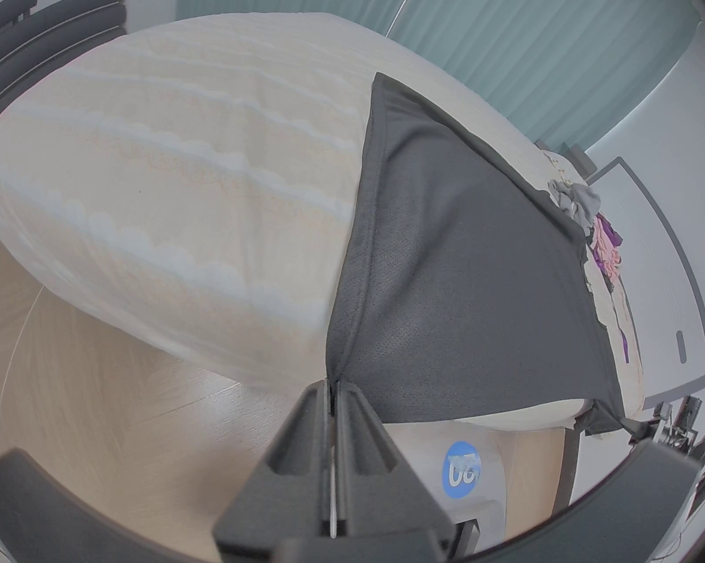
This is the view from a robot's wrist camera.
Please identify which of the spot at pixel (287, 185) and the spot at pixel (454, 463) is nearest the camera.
spot at pixel (287, 185)
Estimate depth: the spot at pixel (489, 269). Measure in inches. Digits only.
7.3
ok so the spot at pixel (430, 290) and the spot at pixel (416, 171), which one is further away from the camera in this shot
spot at pixel (416, 171)
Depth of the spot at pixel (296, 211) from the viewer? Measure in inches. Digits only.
5.5
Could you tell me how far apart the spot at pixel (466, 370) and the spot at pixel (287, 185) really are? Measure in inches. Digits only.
6.9
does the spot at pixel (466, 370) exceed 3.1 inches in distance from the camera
Yes
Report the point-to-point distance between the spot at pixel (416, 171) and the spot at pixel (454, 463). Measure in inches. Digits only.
15.9
